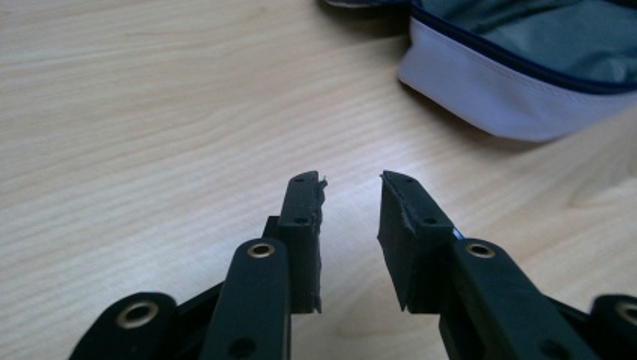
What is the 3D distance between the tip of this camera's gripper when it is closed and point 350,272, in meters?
0.037

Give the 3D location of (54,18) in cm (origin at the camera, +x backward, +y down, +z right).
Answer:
(-22.5, -11.2, -18.3)

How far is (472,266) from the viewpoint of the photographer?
65 millimetres

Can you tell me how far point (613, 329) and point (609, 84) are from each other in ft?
0.385

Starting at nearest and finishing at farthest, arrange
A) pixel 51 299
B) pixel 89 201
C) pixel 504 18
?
pixel 51 299 < pixel 89 201 < pixel 504 18

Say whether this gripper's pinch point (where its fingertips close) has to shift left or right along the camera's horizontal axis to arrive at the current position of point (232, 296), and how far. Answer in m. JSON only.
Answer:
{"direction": "left", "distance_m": 0.025}

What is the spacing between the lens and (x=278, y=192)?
0.504ft

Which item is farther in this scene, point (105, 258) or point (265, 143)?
point (265, 143)

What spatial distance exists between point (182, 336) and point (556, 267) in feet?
0.490

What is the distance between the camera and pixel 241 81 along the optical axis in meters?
0.196

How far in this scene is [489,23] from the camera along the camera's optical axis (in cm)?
22.9

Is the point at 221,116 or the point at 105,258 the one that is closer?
the point at 105,258

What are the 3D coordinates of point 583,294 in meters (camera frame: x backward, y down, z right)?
(-0.132, 0.047, 0.109)

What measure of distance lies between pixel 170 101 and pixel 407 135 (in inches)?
5.29

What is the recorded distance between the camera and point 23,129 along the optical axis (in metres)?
0.168

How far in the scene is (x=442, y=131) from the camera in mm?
181

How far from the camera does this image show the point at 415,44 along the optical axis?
17.9 centimetres

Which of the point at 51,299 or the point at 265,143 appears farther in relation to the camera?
the point at 265,143

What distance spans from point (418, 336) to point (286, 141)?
108 millimetres

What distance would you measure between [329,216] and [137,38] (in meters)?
0.182

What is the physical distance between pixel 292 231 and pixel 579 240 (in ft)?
0.469

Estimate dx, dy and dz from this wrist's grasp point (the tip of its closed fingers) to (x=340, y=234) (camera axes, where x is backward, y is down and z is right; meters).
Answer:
(-0.029, 0.016, 0.000)

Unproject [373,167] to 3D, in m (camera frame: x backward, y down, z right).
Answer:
(-0.165, -0.007, 0.027)

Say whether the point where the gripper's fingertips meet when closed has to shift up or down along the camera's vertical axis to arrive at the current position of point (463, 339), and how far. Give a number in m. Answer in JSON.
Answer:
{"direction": "down", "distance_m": 0.025}

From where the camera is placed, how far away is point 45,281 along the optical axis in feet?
0.413

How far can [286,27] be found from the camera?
232mm

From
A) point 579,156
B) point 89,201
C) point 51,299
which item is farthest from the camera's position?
point 579,156
